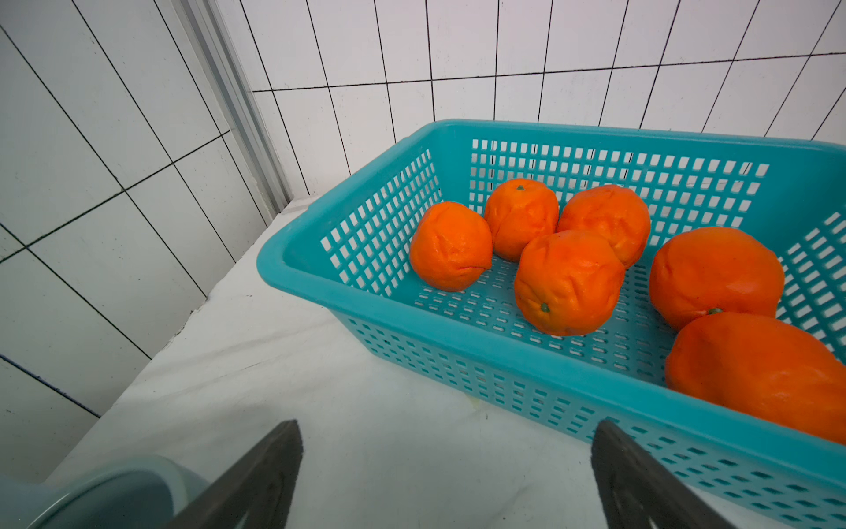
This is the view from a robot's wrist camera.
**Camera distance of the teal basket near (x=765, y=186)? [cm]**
about 22.6 cm

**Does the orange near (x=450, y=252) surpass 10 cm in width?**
no

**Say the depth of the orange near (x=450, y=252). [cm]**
about 21.7 cm

